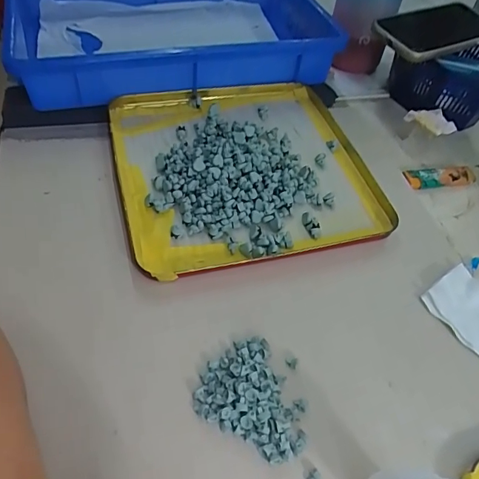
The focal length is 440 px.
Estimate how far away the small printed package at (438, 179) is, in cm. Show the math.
Opposite edges: (406, 180), (474, 174)
Real span ≈ 7.3 cm
Apparent span = √((474 - 406)² + (180 - 174)²) = 68 px
Distance from the camera = focal length × real span / apparent span = 440 × 7.3 / 68 = 47.2 cm
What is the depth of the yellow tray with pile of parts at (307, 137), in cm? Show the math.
Opposite edges: (122, 208), (363, 159)
Real span ≈ 24.4 cm
Apparent span = √((363 - 122)² + (208 - 159)²) = 246 px
Distance from the camera = focal length × real span / apparent span = 440 × 24.4 / 246 = 43.6 cm
